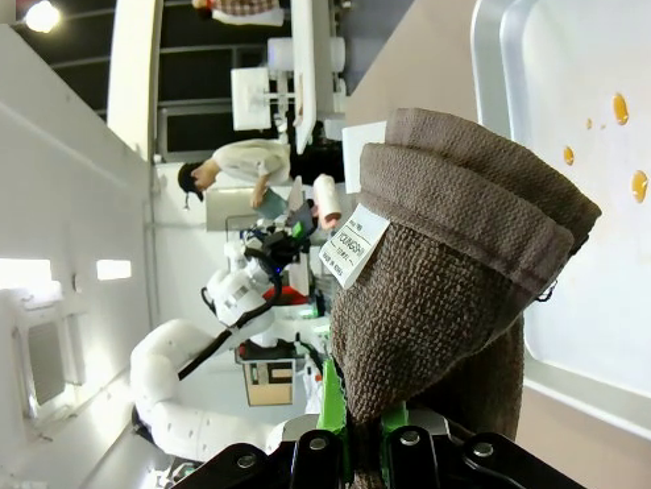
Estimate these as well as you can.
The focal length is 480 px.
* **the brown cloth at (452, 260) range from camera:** 0.11 meters
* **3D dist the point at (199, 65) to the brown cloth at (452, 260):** 6.35 meters
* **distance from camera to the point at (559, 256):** 0.10 meters
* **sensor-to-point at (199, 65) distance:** 5.78 meters
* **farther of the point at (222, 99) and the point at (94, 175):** the point at (222, 99)
